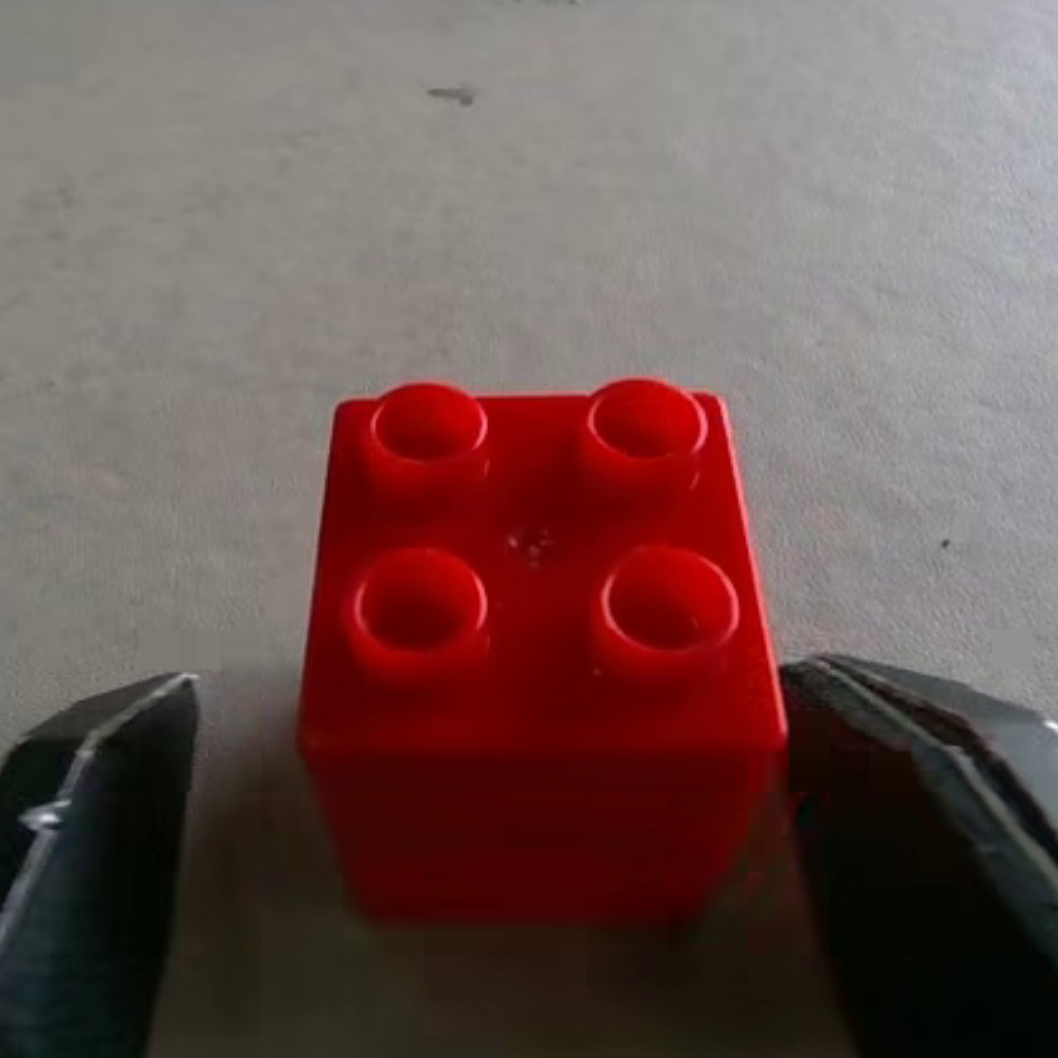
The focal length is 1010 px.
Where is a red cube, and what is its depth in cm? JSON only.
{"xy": [544, 709], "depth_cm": 7.3}
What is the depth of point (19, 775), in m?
0.075
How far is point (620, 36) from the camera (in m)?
0.175
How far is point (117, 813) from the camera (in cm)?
8.1
